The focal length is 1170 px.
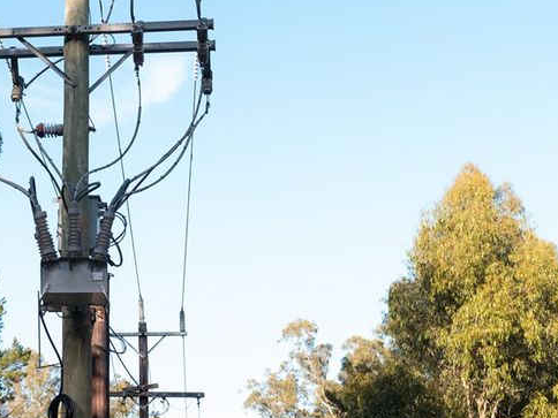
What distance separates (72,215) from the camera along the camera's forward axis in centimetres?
849

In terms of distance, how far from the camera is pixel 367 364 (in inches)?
1395

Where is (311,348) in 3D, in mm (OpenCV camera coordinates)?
(1369, 5855, 49370)

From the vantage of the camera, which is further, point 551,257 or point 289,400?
point 289,400

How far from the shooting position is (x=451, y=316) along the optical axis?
2974cm

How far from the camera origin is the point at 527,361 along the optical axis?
93.5 ft

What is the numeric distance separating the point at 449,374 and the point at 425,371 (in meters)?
0.90

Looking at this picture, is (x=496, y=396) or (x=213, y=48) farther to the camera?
(x=496, y=396)

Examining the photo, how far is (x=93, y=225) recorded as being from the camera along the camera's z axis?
8688 mm

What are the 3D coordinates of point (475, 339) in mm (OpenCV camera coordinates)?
(4657, 3110, 28413)

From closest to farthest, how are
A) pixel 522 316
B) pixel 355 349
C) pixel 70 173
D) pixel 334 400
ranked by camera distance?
pixel 70 173 → pixel 522 316 → pixel 334 400 → pixel 355 349

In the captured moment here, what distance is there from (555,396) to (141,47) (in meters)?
21.1

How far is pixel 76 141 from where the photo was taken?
880cm

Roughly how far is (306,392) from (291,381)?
0.76 meters

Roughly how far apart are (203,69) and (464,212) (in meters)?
21.1

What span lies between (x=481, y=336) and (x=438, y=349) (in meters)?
1.84

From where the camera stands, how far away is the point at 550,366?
28.6 m

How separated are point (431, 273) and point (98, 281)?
875 inches

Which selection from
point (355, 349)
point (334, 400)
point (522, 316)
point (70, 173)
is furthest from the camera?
point (355, 349)

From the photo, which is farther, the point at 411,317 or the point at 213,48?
the point at 411,317

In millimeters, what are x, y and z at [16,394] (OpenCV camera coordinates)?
(-12872, 9134, 56551)

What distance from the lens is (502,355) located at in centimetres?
2822

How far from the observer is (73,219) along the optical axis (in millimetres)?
8505
